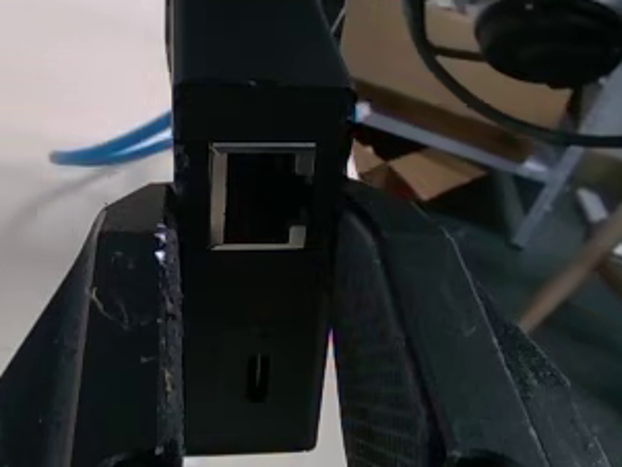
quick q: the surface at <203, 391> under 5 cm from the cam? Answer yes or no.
no
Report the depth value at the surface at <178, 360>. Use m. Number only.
0.069
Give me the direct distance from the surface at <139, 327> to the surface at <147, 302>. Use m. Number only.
0.003
